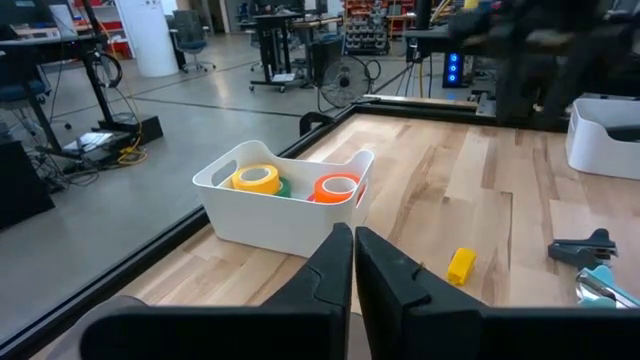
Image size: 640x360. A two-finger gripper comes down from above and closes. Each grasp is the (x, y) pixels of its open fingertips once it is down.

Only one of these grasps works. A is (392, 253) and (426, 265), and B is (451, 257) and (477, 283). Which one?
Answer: B

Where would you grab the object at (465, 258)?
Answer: [[441, 262], [480, 279]]

